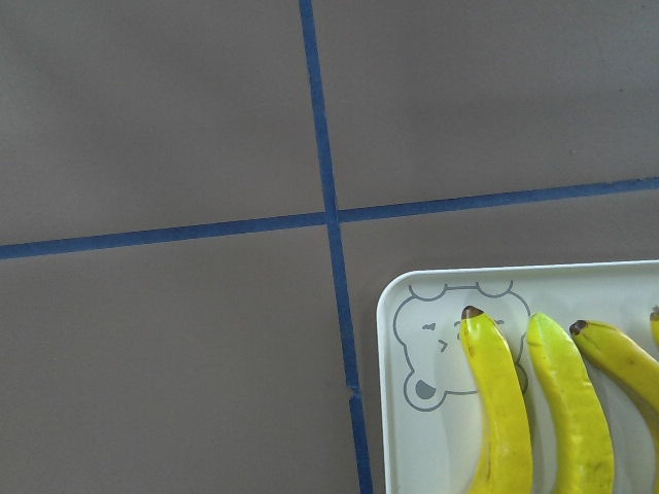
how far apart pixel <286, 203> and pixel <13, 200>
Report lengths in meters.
0.196 m
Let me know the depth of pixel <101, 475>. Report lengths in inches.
13.6 in
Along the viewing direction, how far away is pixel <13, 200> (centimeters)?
34.5 cm
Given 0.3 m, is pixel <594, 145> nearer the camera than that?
no
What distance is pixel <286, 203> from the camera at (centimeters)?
36.7 cm
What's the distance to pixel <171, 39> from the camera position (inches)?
14.2 in
